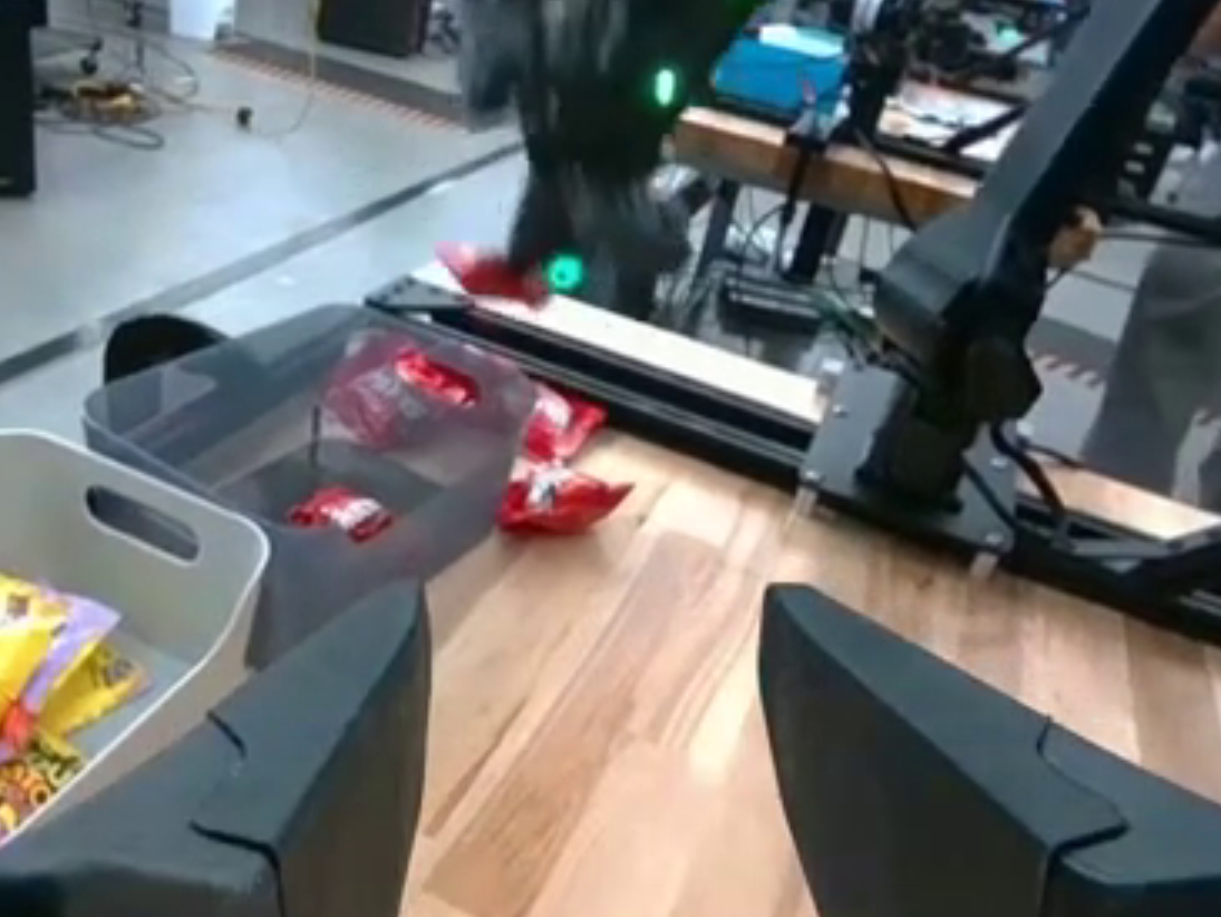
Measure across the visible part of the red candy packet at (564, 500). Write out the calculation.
Real size: about 6.5 cm
Edges: (506, 500), (623, 500)
Size in pixels = 623 - 506 = 117 px
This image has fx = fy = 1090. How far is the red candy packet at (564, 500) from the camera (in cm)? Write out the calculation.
Depth = focal length * real size / size in pixels = 1090 * 6.5 / 117 = 60.6 cm
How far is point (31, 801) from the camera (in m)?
0.357
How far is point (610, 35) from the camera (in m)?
0.457
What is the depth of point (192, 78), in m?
4.636
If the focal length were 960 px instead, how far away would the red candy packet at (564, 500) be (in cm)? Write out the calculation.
Depth = focal length * real size / size in pixels = 960 * 6.5 / 117 = 53.3 cm
